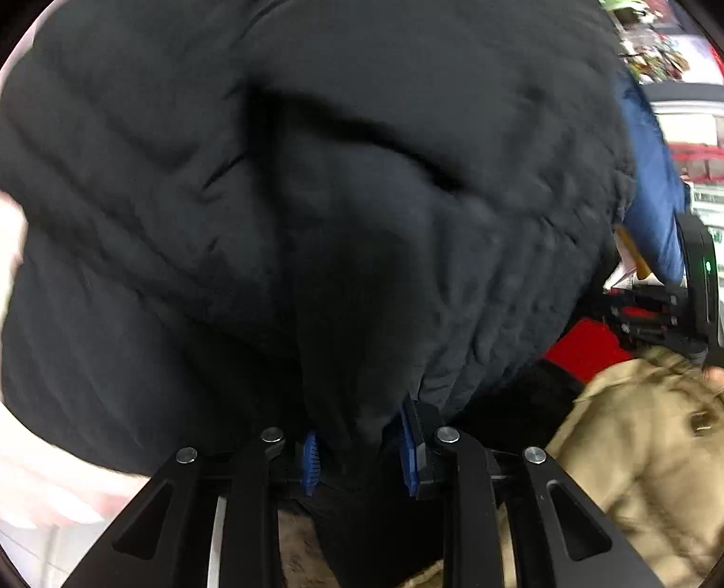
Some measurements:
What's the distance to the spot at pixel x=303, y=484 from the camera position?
0.066 metres.
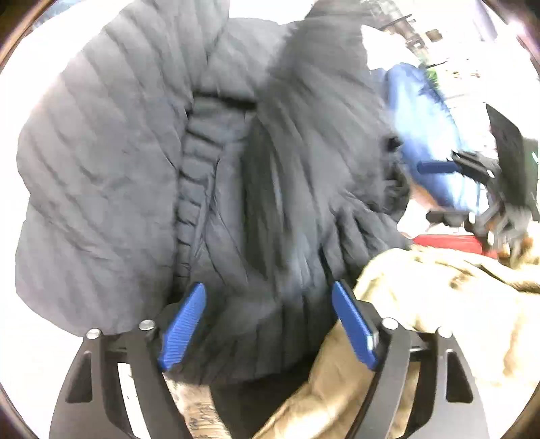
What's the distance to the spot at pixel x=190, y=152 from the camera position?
0.196 metres.
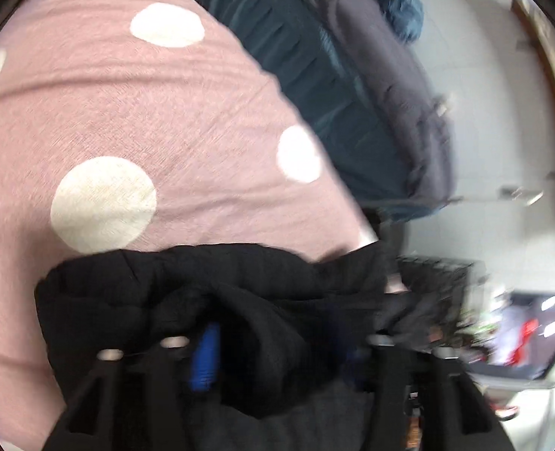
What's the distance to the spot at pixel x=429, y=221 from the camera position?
1.245 metres.
